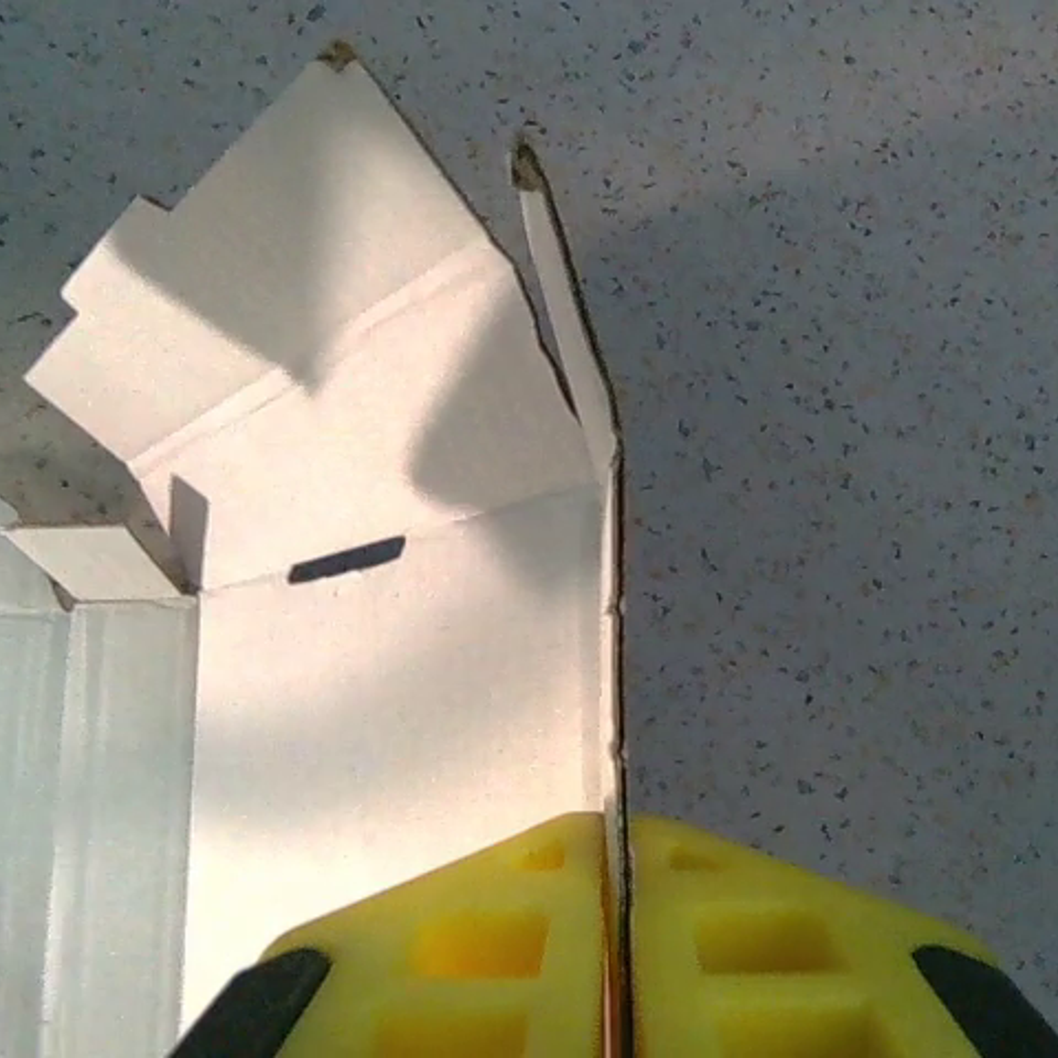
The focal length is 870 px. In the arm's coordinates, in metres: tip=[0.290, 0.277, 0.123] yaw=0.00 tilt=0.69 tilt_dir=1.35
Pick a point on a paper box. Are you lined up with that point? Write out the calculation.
Paper box: pixel (150, 776)
Spot straight below the gripper: (530, 785)
Offset right in the image ~ -0.083 m
Offset up in the image ~ 0.003 m
Image right, in the arm's axes = (cos(yaw), sin(yaw)) = (cos(0.00), sin(0.00)) = (1.000, 0.000)
Image up, in the arm's axes = (-sin(yaw), cos(yaw)) = (0.000, 1.000)
Move = offset right * image right + offset up * image up = -0.083 * (1.000, 0.000) + 0.003 * (0.000, 1.000) = (-0.083, 0.003) m
Target = tip + move = (0.290, 0.277) + (-0.083, 0.003) = (0.207, 0.280) m
Length of the move = sqrt((-0.083)**2 + 0.003**2) = 0.083 m
Lined up (within 0.02 m)? 0.083 >= 0.02, so no
